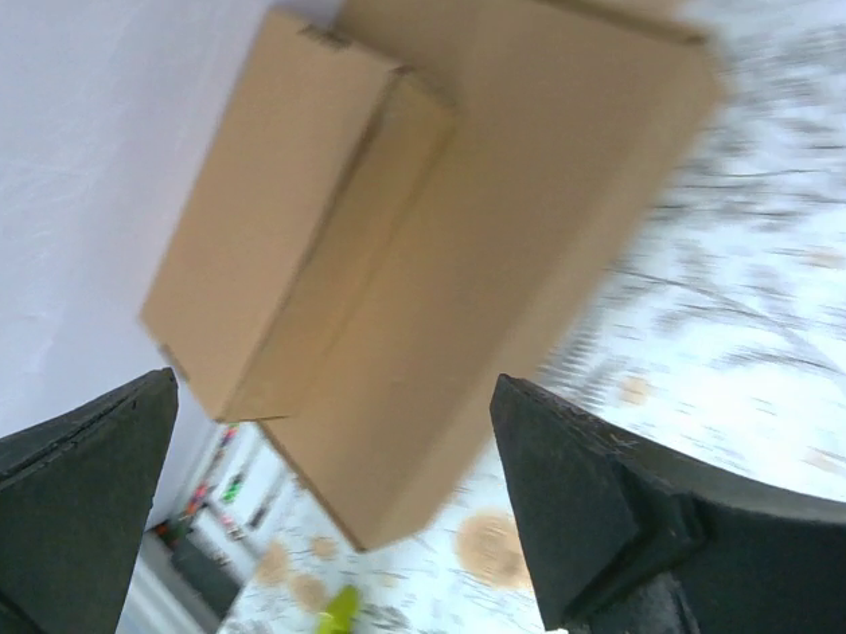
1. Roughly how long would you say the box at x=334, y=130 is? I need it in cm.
18.6 cm
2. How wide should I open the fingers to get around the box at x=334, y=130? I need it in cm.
10.4 cm
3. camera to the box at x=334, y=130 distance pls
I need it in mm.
240 mm
